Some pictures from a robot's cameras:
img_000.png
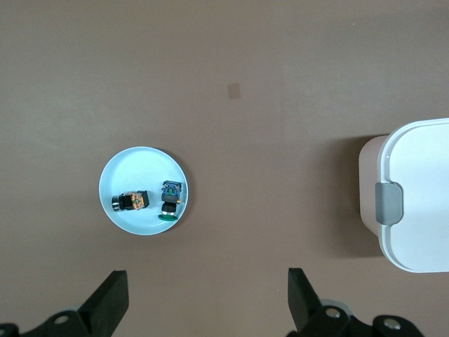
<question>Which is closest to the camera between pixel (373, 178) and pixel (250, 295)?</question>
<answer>Pixel (373, 178)</answer>
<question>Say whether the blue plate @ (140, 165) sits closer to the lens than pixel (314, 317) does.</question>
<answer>No</answer>
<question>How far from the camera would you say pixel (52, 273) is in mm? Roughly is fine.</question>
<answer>603 mm</answer>
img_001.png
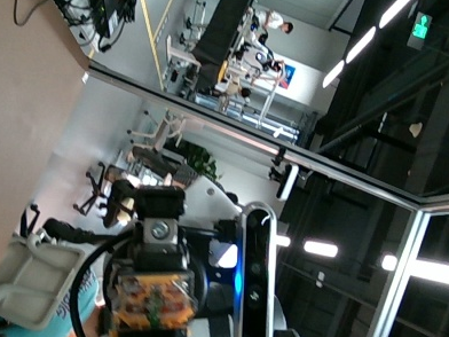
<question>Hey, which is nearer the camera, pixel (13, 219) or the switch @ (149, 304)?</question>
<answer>The switch @ (149, 304)</answer>
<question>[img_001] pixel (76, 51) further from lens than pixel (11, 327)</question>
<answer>No</answer>
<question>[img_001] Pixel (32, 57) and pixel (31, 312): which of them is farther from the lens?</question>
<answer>Pixel (31, 312)</answer>
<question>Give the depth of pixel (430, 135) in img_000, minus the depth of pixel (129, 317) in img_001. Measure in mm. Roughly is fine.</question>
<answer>73 mm</answer>
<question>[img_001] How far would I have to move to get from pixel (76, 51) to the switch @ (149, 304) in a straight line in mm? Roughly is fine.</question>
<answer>1130 mm</answer>
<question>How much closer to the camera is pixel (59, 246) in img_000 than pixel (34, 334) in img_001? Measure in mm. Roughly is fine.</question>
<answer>1092 mm</answer>
